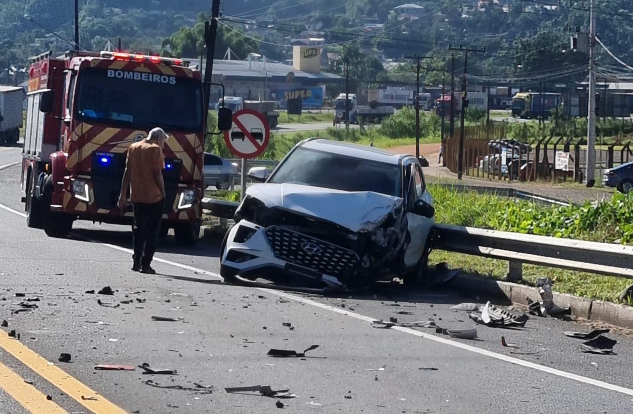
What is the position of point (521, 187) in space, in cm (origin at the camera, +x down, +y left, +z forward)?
(-91, -957, 5047)

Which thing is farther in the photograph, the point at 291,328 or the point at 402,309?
the point at 402,309

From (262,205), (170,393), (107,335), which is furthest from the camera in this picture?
(262,205)

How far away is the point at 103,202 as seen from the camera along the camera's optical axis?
52.1 ft

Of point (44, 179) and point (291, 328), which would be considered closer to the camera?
point (291, 328)

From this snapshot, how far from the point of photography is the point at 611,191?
1950 inches

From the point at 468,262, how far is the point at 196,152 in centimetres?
463

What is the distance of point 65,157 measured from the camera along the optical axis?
16016 millimetres

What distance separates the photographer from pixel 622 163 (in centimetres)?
5503

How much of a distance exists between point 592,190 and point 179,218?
122ft

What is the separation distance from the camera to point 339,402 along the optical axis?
21.5 ft

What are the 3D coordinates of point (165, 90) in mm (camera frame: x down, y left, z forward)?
(-1770, 2297, 16484)

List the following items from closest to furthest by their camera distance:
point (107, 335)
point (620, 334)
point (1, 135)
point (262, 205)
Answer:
point (107, 335) → point (620, 334) → point (262, 205) → point (1, 135)

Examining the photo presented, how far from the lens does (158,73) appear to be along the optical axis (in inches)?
648

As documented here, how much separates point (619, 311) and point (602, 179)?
46.2 m

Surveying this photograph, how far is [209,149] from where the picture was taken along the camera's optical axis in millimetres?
49812

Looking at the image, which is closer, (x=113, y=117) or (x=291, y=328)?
(x=291, y=328)

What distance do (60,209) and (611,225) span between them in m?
8.02

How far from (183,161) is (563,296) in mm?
7154

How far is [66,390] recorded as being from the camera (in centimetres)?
645

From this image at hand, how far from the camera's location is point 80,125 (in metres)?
15.9

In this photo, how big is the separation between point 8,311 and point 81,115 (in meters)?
7.26

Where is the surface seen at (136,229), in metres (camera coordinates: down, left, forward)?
(0.27, 2.15, 12.89)
